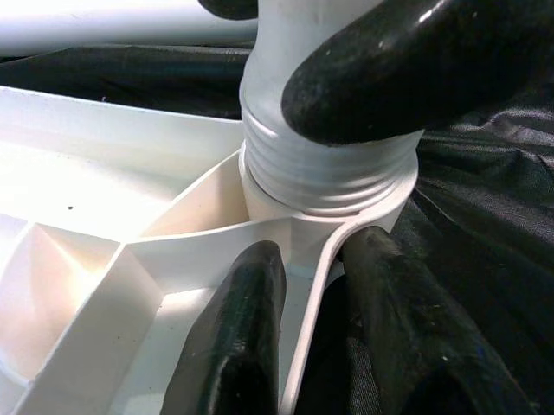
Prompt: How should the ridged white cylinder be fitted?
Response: Keep it straight, turn gently

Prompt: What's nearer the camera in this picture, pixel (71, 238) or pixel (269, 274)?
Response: pixel (269, 274)

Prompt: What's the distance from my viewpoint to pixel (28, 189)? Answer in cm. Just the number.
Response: 18.1

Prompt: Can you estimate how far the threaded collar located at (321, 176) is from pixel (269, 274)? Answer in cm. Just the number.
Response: 2.7

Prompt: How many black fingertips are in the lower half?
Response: Two

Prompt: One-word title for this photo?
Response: Assembly

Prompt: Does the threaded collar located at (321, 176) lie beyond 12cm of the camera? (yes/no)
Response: no

